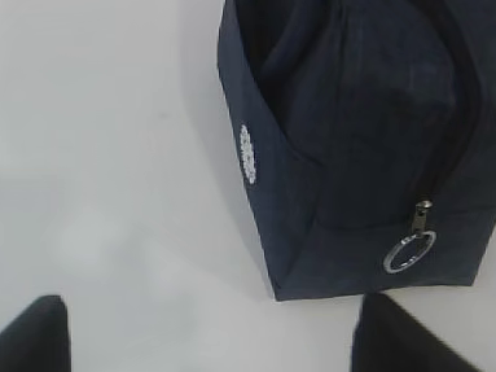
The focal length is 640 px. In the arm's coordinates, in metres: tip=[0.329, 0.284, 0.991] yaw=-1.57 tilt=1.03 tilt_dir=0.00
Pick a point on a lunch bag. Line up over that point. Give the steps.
Lunch bag: at (393, 75)
Where the gripper would land: below the picture
Gap right in the picture ≈ 0.073 m
Gap up in the picture ≈ 0.132 m
Picture right, in the arm's axes = (cos(yaw), sin(yaw)) = (cos(-1.57), sin(-1.57)) = (0.001, -1.000)
Picture up, in the arm's axes = (-sin(yaw), cos(yaw)) = (1.000, 0.001)
Move = gap right · picture right + gap up · picture up = 0.073 · (0.001, -1.000) + 0.132 · (1.000, 0.001) = (0.132, -0.073) m
Goal = tip + move = (0.329, 0.284) + (0.132, -0.073) = (0.461, 0.211) m
Distance to move = √(0.132² + (-0.073)²) = 0.151 m
Lined up before moving (within 0.02 m)? 0.151 ≥ 0.02, so no
